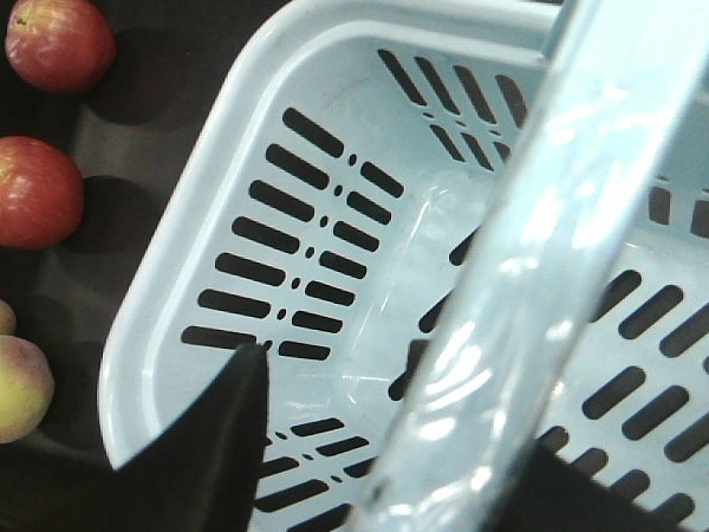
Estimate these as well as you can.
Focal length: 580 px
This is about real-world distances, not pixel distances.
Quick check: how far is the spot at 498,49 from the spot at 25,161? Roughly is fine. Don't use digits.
Forty centimetres

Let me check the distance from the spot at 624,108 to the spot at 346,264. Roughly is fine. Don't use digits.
Twenty-three centimetres

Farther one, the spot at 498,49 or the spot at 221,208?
The spot at 221,208

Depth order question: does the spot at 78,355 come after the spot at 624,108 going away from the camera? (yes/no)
Yes

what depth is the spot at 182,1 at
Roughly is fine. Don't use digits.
Fifty-two centimetres

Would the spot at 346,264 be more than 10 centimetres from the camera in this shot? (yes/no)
Yes

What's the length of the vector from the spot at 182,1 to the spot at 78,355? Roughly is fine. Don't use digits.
Thirty-two centimetres

